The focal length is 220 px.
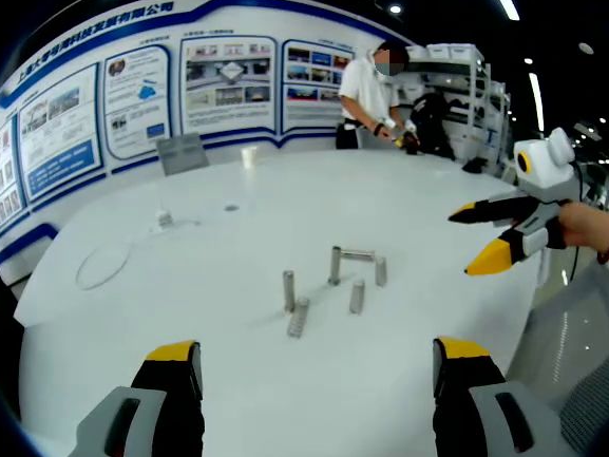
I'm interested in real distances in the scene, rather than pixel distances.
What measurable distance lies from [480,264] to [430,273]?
174 mm

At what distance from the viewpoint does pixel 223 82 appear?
169.9 cm

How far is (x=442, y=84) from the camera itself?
2.60 meters

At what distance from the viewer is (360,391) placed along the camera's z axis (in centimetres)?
16.6

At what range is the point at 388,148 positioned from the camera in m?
1.54

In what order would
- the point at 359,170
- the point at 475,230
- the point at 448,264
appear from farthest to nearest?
the point at 359,170
the point at 475,230
the point at 448,264

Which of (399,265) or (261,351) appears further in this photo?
(399,265)

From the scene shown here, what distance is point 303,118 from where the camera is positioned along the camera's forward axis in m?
2.31

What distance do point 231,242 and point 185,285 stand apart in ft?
0.43

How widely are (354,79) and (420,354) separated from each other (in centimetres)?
166.4

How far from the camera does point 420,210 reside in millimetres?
537

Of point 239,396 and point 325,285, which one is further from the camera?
point 325,285

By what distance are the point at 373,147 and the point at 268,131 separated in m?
1.20

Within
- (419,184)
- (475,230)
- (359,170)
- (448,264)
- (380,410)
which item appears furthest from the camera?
(359,170)

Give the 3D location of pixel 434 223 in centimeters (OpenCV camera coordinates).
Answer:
(31.1, -1.5, 47.4)

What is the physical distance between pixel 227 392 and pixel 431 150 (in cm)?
255.4

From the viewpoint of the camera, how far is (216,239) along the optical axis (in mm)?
411

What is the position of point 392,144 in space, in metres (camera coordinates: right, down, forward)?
(0.673, -0.664, 1.561)

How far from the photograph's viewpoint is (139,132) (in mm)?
1502

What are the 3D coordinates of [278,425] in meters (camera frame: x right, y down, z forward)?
(-0.025, 0.170, 0.137)

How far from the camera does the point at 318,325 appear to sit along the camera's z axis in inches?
9.52

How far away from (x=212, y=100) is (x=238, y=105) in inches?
10.31

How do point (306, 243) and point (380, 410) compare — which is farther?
point (306, 243)
